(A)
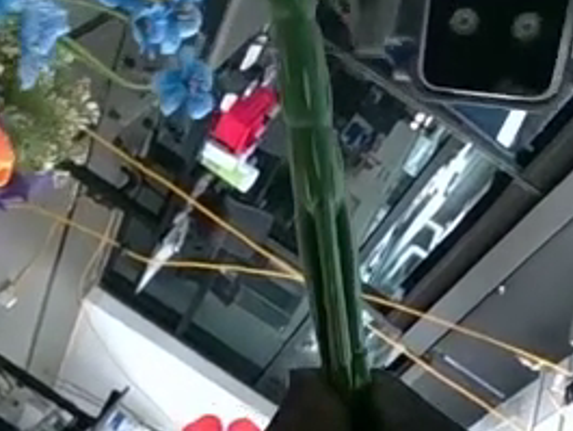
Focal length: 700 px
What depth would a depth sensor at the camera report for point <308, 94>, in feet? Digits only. 0.3
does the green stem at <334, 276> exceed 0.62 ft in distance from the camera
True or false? False
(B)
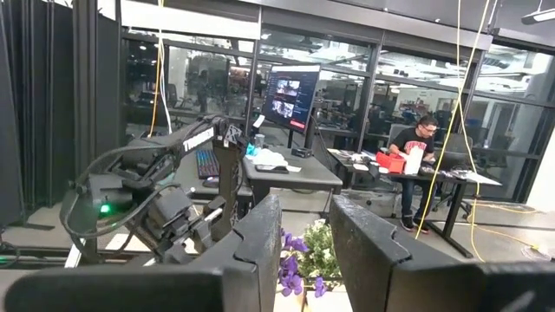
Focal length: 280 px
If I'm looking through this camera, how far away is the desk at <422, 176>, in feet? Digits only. 8.4
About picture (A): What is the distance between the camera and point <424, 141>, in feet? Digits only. 13.5
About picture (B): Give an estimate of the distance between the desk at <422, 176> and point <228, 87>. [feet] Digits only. 7.8
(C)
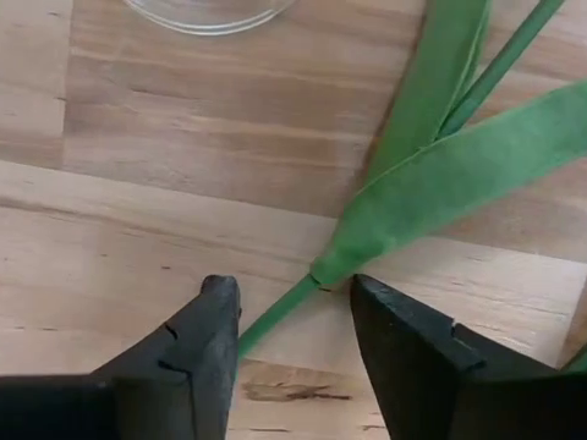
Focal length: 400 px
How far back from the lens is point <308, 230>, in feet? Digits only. 0.3
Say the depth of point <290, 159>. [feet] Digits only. 0.3
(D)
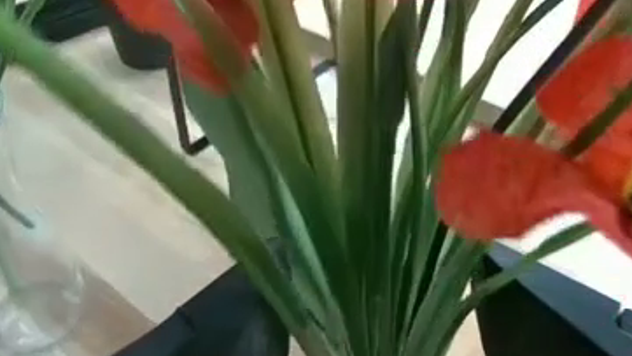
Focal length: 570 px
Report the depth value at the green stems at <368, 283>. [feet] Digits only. 0.3
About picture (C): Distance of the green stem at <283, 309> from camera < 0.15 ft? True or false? False
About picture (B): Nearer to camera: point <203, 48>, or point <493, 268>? point <493, 268>
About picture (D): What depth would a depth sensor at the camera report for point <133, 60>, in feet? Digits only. 1.8
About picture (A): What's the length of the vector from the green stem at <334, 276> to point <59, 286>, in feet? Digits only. 16.7
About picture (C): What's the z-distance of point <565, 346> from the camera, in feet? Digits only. 0.3
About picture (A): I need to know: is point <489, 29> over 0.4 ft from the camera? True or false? True
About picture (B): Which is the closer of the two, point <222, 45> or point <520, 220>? point <222, 45>
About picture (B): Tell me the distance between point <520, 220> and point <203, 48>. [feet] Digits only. 16.0
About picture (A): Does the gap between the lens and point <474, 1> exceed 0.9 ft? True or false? False
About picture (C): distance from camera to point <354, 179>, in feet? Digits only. 0.3
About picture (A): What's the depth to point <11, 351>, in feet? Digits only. 15.6
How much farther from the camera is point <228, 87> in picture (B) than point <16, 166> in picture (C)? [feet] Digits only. 11.0
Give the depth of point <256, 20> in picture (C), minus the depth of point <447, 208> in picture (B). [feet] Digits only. -11.3
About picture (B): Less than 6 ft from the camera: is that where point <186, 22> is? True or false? False
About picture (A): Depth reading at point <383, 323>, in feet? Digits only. 15.9
